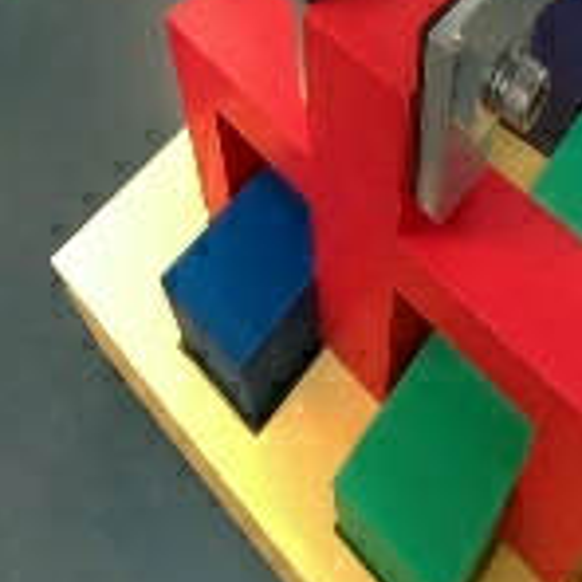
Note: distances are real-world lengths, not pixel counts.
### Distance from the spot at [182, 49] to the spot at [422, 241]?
The vector from the spot at [422, 241] to the spot at [182, 49] has a length of 90 mm.

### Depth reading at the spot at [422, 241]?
From the look of it, the spot at [422, 241] is 135 mm from the camera.

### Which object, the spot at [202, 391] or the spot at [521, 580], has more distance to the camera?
Seen from the camera, of the spot at [202, 391] and the spot at [521, 580] the further one is the spot at [202, 391].

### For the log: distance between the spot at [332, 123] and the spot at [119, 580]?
The spot at [332, 123] and the spot at [119, 580] sit about 169 mm from each other.

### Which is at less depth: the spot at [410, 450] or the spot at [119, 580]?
Of the spot at [410, 450] and the spot at [119, 580], nearest the camera position is the spot at [410, 450].

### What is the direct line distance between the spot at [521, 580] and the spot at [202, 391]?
The segment joining the spot at [521, 580] and the spot at [202, 391] has a length of 108 mm.

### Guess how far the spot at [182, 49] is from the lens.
From the lens, the spot at [182, 49] is about 183 mm away.

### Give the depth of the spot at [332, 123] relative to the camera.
Relative to the camera, the spot at [332, 123] sits at a depth of 136 mm.

